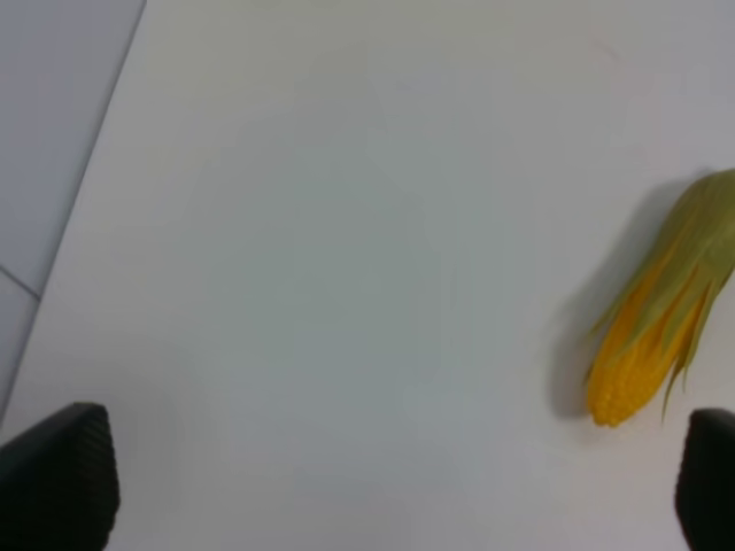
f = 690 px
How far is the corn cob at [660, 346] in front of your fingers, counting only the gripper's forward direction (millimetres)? 244
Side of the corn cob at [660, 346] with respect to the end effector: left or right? right
